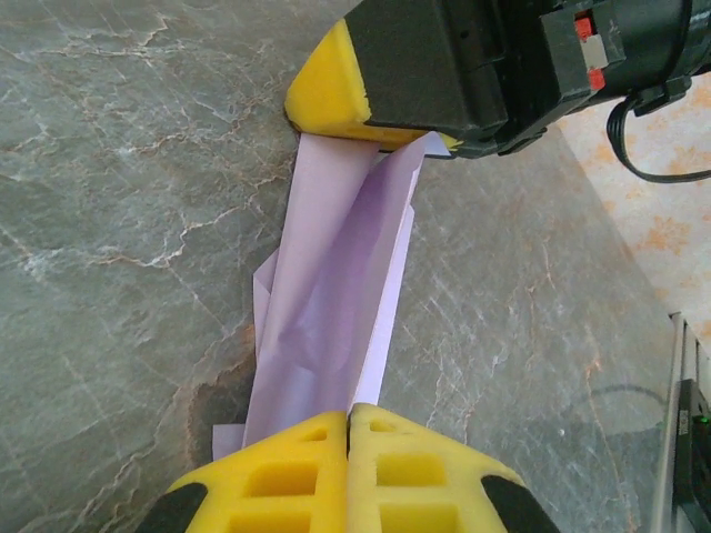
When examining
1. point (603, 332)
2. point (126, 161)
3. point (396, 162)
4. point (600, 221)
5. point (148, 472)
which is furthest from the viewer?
point (600, 221)

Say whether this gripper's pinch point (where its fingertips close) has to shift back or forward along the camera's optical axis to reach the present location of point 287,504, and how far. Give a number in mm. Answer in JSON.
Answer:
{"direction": "back", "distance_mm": 34}

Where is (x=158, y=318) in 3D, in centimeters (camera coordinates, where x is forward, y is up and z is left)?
(10.1, -1.2, 4.4)

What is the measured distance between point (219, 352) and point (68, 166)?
56mm

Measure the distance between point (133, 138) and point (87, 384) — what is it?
0.218ft

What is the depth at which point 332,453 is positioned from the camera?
7.1cm

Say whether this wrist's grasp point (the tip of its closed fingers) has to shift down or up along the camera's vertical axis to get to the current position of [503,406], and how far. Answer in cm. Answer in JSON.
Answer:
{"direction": "down", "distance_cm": 2.5}

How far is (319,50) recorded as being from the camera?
149 millimetres

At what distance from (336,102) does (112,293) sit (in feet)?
0.31

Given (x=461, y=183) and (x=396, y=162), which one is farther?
(x=461, y=183)

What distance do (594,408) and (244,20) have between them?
27.2cm

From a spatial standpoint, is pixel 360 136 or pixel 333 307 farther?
pixel 360 136

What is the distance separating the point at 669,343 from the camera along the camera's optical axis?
0.47 metres

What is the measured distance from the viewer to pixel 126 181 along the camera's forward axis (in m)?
0.11

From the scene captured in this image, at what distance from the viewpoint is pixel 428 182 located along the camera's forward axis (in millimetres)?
230

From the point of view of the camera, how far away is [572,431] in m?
0.22

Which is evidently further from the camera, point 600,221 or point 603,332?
point 600,221

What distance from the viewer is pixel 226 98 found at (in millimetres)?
150

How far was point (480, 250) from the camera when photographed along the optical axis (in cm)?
23.9

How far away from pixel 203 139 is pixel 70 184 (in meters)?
0.04

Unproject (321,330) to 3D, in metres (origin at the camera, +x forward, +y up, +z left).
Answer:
(0.123, -0.018, 0.008)

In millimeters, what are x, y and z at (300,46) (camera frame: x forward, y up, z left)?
(200, 102, 23)

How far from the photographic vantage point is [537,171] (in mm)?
397

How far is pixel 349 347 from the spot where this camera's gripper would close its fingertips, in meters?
0.03

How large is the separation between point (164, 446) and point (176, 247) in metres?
0.05

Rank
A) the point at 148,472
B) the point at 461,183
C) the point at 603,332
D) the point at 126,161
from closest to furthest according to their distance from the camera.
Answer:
the point at 148,472 < the point at 126,161 < the point at 461,183 < the point at 603,332

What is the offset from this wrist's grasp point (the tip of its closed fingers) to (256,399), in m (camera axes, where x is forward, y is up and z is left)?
(0.013, 0.003, 0.024)
